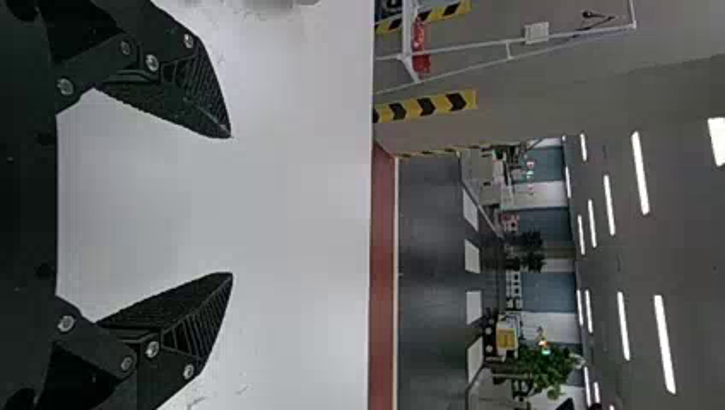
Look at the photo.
Along the viewing direction, how far away is point [141, 190] in centimetres?
=> ~25cm
Distance to point [450, 390] exceeds distance to point [450, 17] by how much in centimetres?
=> ~247cm
Would point [520, 243] be more than 2000cm from the camera in this shot?
=> No
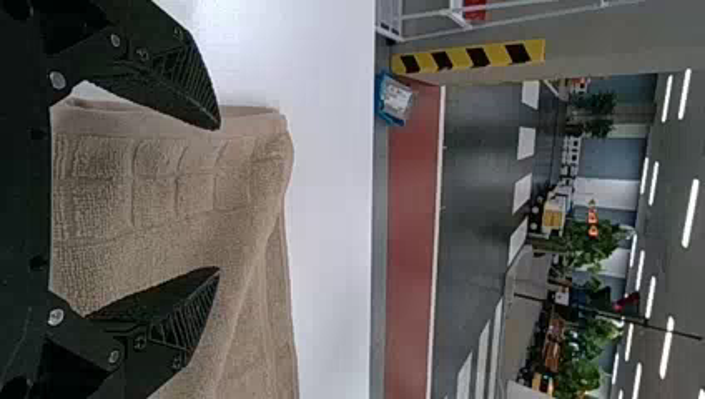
Along the viewing direction, how far away is point [675, 187] in centimetres?
=> ~768cm
Distance to point [549, 50] exceeds distance to point [343, 100] by how much in centimetres?
=> ~126cm
Would point [419, 369] be more than 100cm from the camera in this shot?
=> Yes
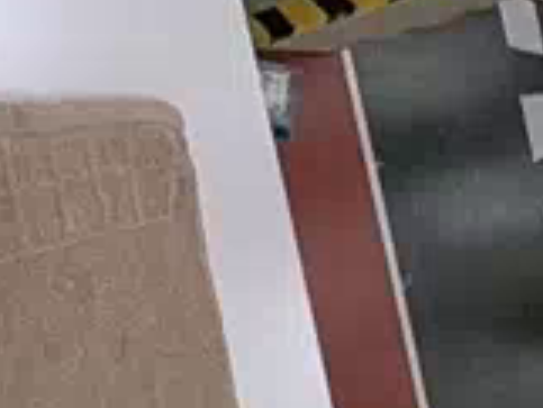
Along the viewing direction, how far away is point [15, 153] in centimetres?
=> ~33cm
Distance to point [500, 177] exceeds distance to point [467, 305] by how much in centimetres?
=> ~126cm
Would point [392, 375] be more than 200cm from the camera in this shot?
=> Yes
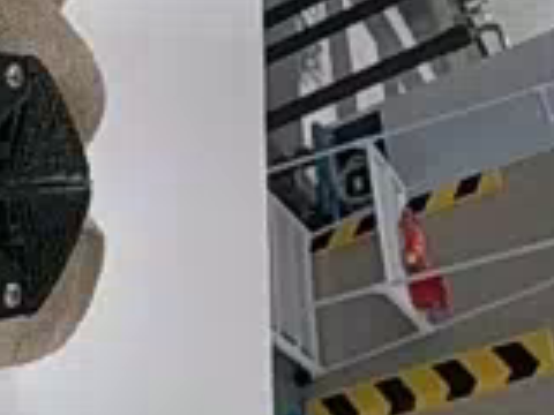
Along the viewing direction, how far away is point [5, 344] in centimetres?
=> ~31cm
Would point [517, 81] be more than 200cm from the camera in this shot?
=> Yes
